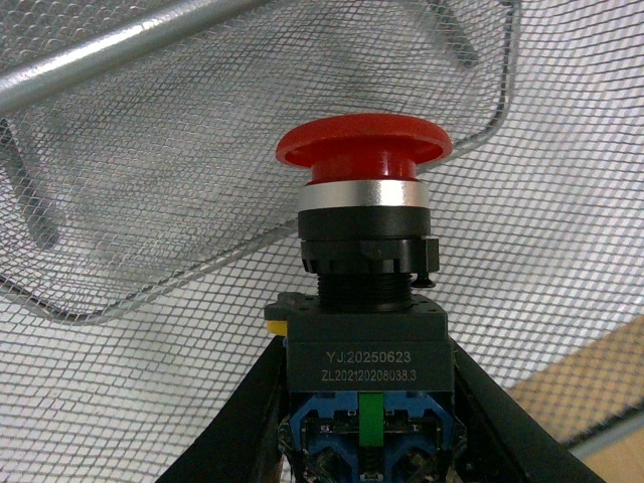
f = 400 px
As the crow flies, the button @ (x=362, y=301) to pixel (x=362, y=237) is 1.3 cm.
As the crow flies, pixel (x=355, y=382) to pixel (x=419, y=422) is 1.5 cm.
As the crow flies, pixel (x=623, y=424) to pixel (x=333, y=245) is 9.8 cm.
